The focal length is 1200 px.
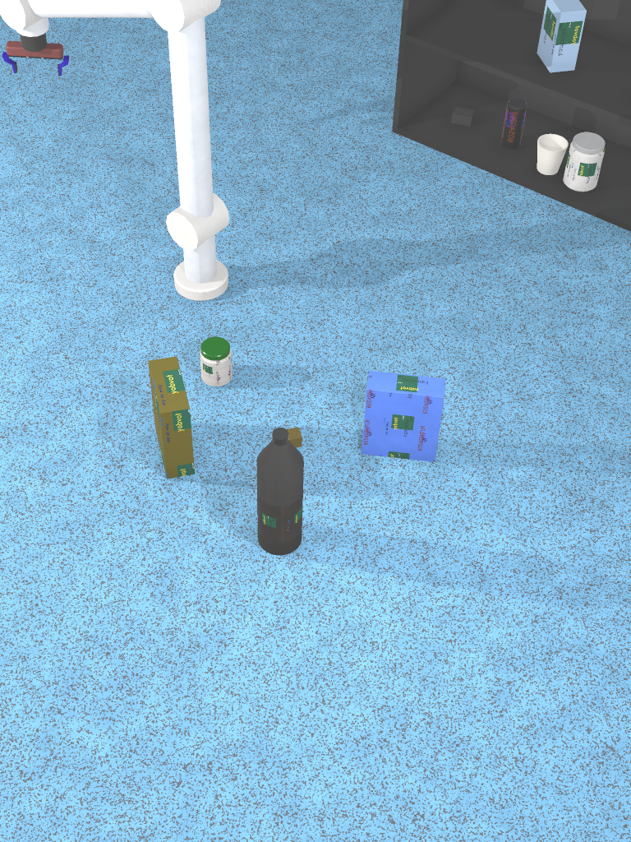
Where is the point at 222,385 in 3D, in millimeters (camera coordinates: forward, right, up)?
(2681, -208, 80)

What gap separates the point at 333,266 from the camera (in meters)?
2.98

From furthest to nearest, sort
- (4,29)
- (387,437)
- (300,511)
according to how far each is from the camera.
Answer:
1. (4,29)
2. (387,437)
3. (300,511)

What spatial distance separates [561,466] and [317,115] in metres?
1.40

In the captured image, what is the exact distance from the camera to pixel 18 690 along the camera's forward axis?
2.16 metres

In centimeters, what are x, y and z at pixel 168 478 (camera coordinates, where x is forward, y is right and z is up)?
(250.2, -30.5, -11.9)

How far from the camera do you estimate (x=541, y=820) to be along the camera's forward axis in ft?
6.64

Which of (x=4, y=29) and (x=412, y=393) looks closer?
(x=412, y=393)

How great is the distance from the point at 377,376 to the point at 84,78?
1.62 meters

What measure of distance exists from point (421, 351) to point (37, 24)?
3.730ft

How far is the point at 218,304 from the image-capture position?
287.1 centimetres

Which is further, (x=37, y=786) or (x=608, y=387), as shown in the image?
(x=608, y=387)

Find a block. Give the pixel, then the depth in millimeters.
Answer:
(295, 437), 2551 millimeters

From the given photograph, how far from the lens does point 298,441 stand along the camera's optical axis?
8.390ft

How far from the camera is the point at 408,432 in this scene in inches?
98.20

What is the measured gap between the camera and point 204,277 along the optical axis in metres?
2.86

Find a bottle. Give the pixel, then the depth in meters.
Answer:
(279,495), 2.241 meters

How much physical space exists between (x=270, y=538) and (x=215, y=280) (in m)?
0.79

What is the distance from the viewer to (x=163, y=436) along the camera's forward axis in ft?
7.89
